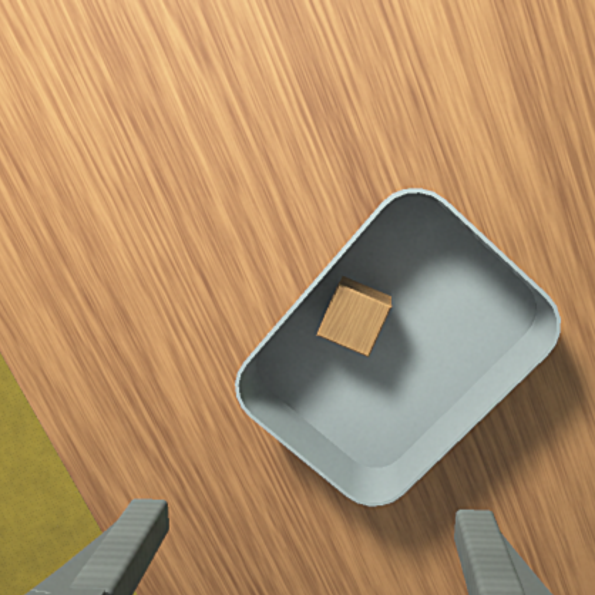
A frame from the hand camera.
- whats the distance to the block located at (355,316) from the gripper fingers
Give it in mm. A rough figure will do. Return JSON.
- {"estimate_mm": 249}
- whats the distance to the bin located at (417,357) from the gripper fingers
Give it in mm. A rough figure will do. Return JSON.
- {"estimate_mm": 294}
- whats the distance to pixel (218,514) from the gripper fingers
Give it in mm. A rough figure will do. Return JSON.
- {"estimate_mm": 363}
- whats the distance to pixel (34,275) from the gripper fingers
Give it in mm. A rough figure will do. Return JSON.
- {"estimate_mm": 383}
